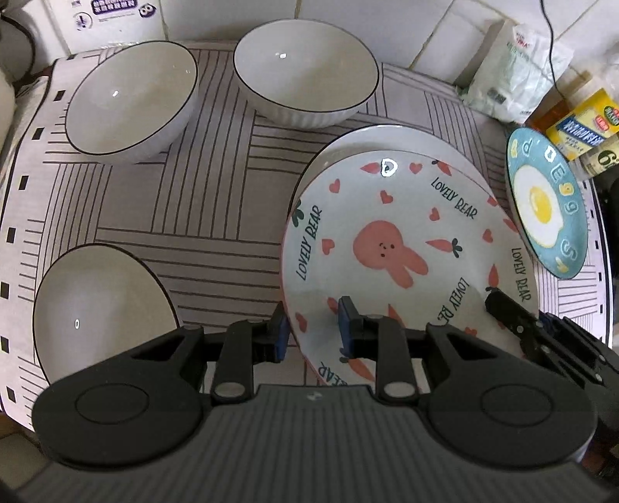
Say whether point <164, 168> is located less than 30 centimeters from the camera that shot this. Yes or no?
Yes.
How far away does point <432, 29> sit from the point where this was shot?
22.2 centimeters.
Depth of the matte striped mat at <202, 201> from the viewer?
20.0 centimeters.
